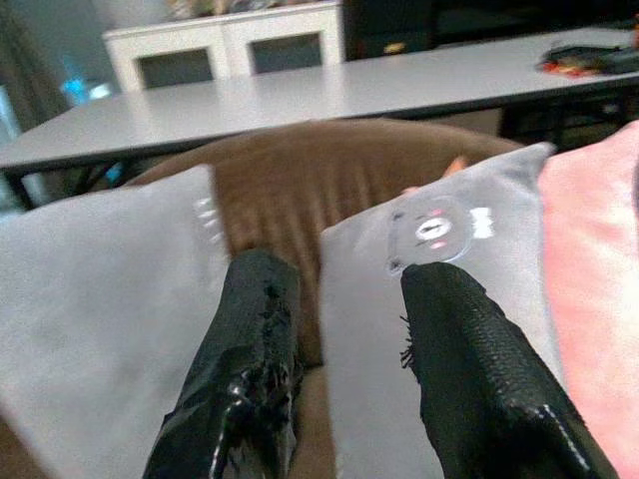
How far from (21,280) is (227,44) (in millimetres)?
1098

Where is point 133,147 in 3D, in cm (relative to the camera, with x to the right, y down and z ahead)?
(-33.8, -16.0, 73.0)

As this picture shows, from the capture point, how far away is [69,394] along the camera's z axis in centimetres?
31.6

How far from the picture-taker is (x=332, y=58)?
125.7 cm

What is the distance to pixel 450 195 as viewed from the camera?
14.48 inches

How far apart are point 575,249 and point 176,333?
1.258 ft

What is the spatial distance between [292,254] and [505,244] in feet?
1.100

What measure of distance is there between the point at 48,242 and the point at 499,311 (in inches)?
13.90

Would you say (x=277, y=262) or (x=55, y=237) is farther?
(x=55, y=237)

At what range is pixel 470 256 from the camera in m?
0.333

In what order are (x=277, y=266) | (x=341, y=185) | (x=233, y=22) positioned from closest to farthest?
(x=277, y=266), (x=341, y=185), (x=233, y=22)

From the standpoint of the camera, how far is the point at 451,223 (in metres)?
0.352

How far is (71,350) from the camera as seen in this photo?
31.5cm

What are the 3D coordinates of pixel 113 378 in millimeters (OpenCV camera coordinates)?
(-169, 116, 329)

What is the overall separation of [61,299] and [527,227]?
1.246ft

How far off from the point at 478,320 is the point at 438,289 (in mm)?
13

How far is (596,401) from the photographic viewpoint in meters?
0.365

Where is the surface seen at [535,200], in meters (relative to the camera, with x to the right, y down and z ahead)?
(0.182, -0.030, 0.343)

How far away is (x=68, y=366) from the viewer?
12.37 inches

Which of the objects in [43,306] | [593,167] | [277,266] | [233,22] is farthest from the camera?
[233,22]

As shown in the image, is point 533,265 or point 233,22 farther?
point 233,22

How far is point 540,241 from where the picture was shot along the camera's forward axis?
0.337m
